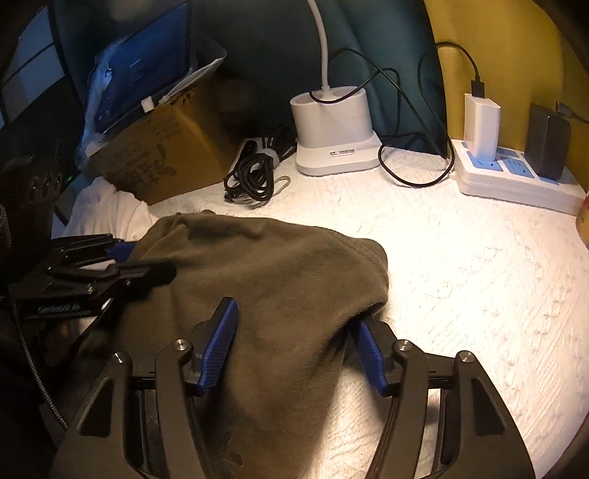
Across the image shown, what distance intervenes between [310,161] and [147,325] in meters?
0.220

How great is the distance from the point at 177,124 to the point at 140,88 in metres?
0.080

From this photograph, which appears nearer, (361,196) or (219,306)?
(219,306)

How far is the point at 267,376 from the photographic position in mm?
93

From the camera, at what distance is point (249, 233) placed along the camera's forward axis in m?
0.153

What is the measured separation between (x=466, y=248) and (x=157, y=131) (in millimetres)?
324

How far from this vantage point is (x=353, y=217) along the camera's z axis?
18.1cm

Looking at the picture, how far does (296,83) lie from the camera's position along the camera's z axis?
235mm

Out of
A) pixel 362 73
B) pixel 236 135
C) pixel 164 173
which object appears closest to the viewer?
pixel 362 73

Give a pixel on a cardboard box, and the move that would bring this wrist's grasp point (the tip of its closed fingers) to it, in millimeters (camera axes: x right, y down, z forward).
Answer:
(165, 155), offset (-158, -142, 108)

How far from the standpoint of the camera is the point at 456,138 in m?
0.180

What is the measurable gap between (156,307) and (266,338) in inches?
3.31

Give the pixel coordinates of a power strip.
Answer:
[515,181]

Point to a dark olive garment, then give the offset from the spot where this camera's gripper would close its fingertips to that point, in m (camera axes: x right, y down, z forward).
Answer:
[257, 258], offset (-0.022, -0.025, 0.011)

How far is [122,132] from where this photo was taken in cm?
20.1

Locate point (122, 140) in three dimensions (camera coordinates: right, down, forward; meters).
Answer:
(-0.217, -0.128, 0.211)

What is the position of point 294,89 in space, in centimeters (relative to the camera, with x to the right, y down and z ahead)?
(0.4, -19.3, 24.5)

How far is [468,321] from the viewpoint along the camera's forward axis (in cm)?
9.7

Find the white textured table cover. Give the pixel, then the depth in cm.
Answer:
(459, 276), 11.7 cm

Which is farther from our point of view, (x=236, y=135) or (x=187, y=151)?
(x=236, y=135)

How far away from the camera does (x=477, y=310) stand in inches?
3.86
